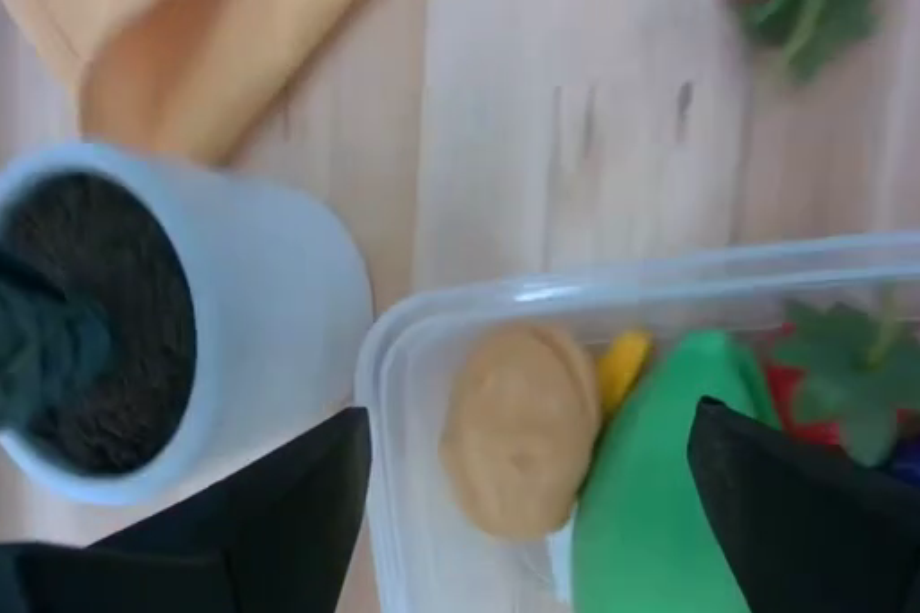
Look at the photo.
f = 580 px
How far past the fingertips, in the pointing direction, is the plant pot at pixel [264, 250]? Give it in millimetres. 55 millimeters
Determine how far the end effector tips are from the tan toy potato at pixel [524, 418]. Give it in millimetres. 36 millimeters
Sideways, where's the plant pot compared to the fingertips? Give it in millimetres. Left by 65 millimeters
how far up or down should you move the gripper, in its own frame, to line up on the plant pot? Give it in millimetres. Up by 23 millimeters
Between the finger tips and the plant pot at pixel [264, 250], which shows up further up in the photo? The plant pot at pixel [264, 250]
